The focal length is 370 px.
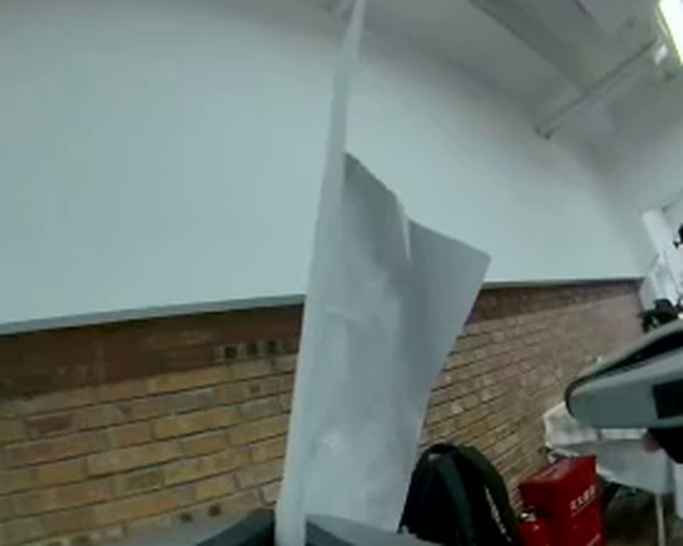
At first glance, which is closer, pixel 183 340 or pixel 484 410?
pixel 183 340

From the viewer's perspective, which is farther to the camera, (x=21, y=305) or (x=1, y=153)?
(x=1, y=153)

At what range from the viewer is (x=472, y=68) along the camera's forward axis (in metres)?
2.654

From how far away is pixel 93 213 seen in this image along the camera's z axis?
78.8 centimetres

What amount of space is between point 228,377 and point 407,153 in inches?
48.28

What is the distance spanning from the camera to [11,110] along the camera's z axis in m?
0.761

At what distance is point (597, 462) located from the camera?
4.846 feet

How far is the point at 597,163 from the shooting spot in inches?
162.41

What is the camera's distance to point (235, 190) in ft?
3.463

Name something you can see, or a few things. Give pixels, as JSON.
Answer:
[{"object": "paper", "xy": [370, 325]}]

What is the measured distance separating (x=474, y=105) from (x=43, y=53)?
238.6 centimetres

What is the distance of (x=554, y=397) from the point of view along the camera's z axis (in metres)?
1.865

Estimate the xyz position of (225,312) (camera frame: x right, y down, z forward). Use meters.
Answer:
(-0.331, 0.111, 1.040)

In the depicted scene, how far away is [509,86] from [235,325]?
9.791 ft

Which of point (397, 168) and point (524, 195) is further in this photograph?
point (524, 195)

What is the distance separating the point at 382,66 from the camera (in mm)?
1956

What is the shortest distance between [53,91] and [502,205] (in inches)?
79.37

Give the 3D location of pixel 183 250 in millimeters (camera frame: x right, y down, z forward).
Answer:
(-390, -64, 884)
